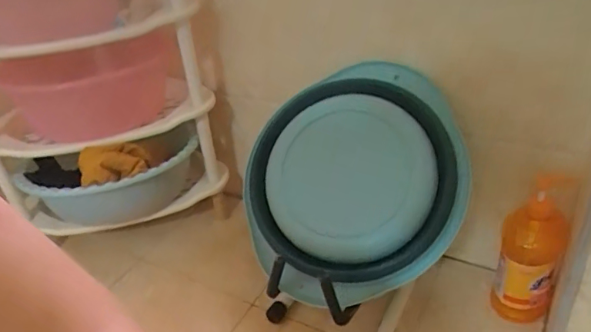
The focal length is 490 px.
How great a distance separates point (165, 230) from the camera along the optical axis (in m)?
1.15

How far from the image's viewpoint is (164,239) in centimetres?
113.0

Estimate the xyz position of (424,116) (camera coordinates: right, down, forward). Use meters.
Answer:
(0.199, -0.077, 0.757)

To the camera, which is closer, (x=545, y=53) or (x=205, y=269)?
(x=545, y=53)

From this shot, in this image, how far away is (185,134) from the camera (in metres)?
1.02

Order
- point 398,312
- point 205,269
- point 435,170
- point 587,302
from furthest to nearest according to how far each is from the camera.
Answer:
point 205,269, point 398,312, point 435,170, point 587,302

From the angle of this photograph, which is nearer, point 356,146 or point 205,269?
point 356,146

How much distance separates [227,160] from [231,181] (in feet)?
0.26

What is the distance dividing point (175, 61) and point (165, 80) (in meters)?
0.10

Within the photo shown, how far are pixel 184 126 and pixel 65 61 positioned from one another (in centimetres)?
29.1

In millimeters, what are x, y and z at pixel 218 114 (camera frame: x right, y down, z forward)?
(-175, -117, 1121)

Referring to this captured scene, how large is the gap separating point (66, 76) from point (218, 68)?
31.8 centimetres

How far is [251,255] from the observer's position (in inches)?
38.95

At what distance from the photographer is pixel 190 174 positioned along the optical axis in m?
1.20

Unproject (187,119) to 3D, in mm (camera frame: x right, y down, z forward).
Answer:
(-224, -96, 1013)

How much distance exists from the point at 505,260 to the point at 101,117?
82.7cm

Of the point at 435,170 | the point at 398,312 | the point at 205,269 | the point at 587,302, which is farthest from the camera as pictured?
the point at 205,269

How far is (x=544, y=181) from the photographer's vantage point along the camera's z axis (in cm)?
75.0

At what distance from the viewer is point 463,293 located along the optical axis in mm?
904

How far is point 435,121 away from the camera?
750 mm

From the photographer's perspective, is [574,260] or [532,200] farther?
[532,200]

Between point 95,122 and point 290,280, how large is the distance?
54.3 centimetres

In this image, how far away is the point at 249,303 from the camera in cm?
94.9
